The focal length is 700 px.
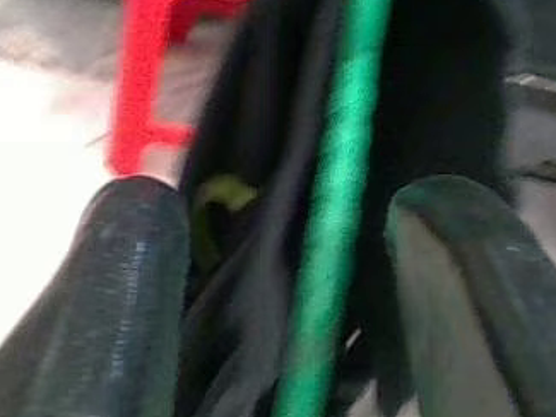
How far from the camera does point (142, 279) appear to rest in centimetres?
6.9

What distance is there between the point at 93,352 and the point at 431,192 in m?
0.051

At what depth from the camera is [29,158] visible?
1.060 metres

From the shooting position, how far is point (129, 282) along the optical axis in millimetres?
68

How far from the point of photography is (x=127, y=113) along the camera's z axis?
1017 mm

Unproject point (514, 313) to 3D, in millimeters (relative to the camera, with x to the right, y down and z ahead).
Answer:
(22, 10, 68)

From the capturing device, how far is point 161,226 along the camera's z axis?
8.1cm

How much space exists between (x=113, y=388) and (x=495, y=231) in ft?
0.151

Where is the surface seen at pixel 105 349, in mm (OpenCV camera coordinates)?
(-15, 12, 60)

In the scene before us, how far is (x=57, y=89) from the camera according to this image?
114.9 centimetres

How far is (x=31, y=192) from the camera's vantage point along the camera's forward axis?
40.44 inches

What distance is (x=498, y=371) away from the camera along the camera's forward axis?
2.57 inches

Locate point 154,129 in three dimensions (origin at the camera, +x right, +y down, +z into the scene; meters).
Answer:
(-0.187, -0.121, 1.038)

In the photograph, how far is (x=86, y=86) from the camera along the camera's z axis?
3.824 ft
